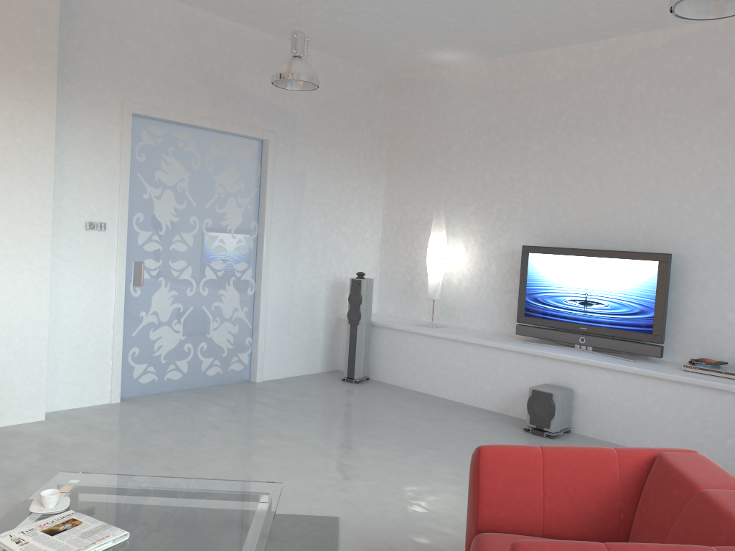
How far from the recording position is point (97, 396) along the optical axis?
535 centimetres

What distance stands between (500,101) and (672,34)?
1706 mm

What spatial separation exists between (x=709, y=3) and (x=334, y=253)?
471 cm

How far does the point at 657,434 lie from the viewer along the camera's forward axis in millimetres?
4947

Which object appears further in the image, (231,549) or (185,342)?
(185,342)

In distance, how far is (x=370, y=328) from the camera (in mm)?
7045

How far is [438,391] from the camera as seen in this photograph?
6403 mm

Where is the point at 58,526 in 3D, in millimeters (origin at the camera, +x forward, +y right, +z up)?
(2493, -1210, -985)

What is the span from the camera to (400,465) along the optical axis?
434 cm

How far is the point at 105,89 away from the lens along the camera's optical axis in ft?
17.0

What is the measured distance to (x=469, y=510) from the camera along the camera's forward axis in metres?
2.69

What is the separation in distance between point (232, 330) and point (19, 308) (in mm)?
2117

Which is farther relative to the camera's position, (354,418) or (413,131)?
(413,131)

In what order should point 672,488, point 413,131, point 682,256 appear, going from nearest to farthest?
point 672,488, point 682,256, point 413,131

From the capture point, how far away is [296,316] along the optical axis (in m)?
6.86

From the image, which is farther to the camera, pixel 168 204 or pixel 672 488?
pixel 168 204

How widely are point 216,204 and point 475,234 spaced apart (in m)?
2.71

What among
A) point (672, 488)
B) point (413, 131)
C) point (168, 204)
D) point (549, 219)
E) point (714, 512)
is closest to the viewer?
point (714, 512)

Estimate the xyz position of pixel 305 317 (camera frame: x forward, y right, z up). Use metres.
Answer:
(6.96, -0.68, -0.46)

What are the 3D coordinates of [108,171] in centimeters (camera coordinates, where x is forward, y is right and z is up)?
(526, -214, 86)

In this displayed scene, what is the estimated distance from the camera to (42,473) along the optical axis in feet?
12.6

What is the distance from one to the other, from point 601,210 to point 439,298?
1.88 m

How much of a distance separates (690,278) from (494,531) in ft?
12.1
